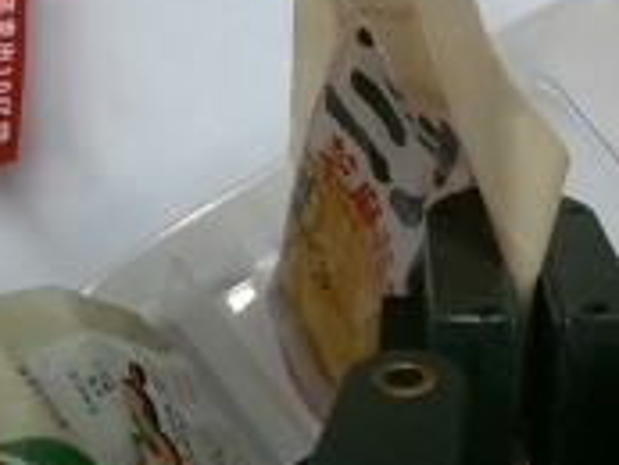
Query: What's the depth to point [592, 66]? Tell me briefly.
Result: The camera is separated from point [592, 66] by 294 mm.
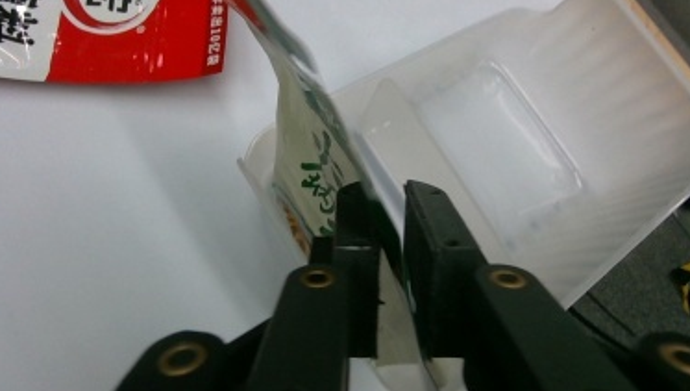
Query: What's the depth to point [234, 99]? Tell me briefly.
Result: The camera is separated from point [234, 99] by 258 mm.
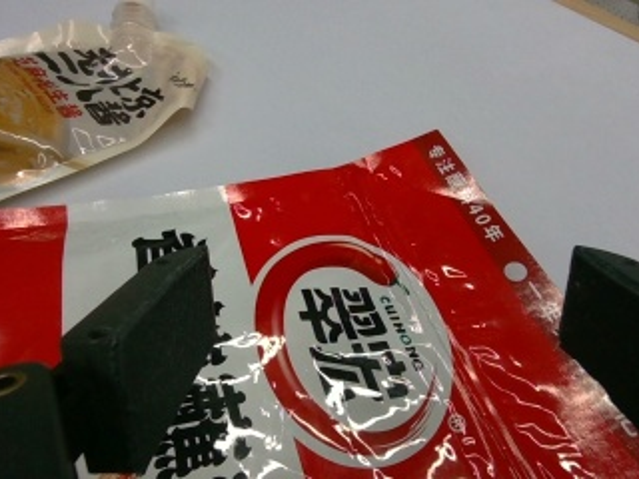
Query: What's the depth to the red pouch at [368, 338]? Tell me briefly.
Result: The camera is separated from the red pouch at [368, 338] by 146 mm.
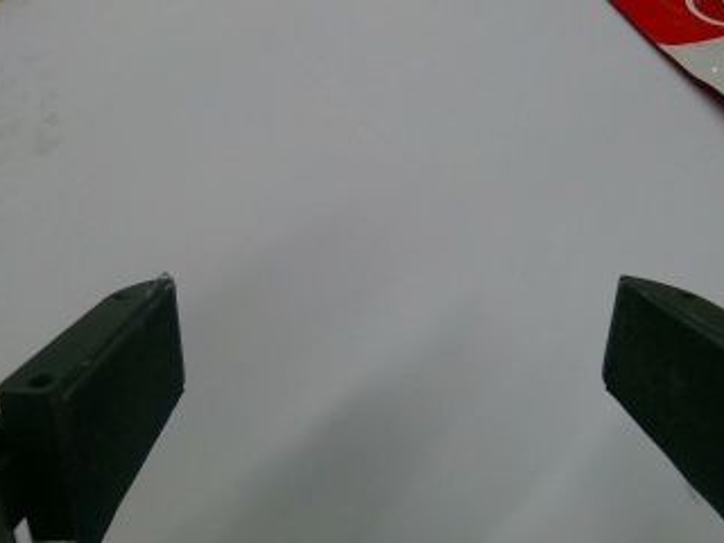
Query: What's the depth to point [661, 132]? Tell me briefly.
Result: The camera is separated from point [661, 132] by 216 mm.
